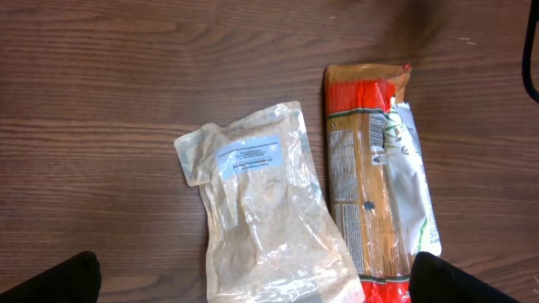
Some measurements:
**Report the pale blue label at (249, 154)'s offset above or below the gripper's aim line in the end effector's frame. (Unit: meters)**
0.055 meters down

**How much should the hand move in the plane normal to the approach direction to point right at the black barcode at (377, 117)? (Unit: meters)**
0.135 meters right, 0.021 meters down

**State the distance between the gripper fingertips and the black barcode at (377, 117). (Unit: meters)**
Approx. 0.269 meters

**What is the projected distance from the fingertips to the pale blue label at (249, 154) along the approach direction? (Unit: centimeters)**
Approx. 21.1 centimeters

